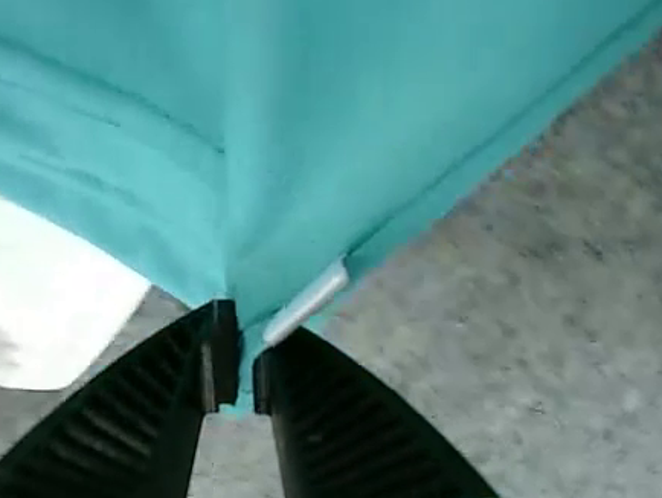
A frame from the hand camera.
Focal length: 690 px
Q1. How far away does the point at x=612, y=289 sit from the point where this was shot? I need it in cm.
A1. 20.0 cm

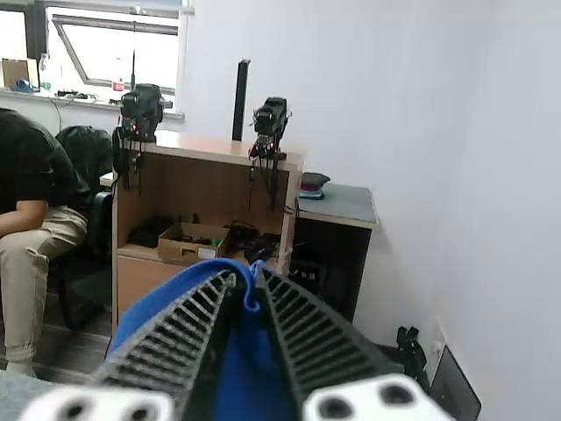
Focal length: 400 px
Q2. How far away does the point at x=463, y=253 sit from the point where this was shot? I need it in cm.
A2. 114.0 cm

